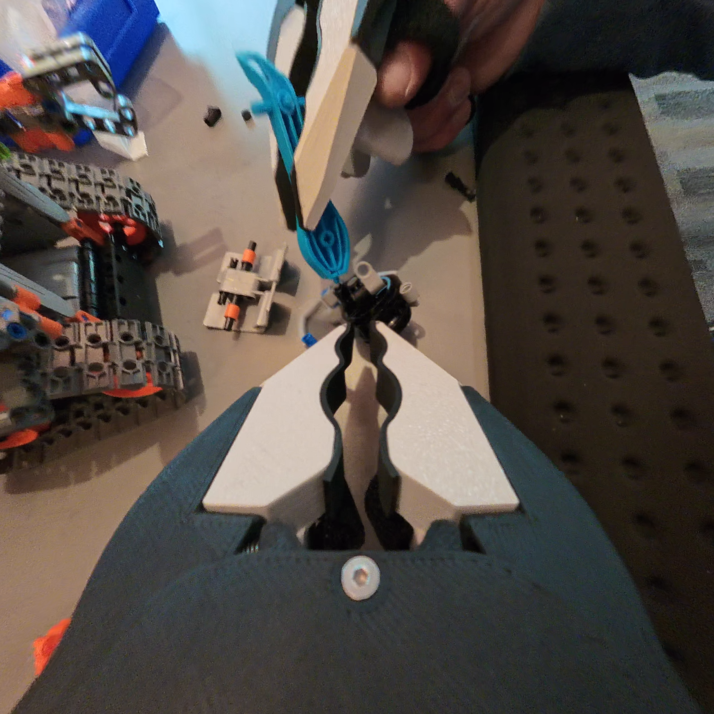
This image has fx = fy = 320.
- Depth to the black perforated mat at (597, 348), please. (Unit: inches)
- Roughly 5.8 inches.
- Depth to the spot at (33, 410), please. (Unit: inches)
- Roughly 4.3 inches.
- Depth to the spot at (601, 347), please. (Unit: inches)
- Roughly 5.8 inches.
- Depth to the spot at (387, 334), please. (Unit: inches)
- Roughly 4.8 inches.
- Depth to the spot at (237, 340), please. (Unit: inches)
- Roughly 7.9 inches.
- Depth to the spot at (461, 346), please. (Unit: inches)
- Roughly 7.0 inches.
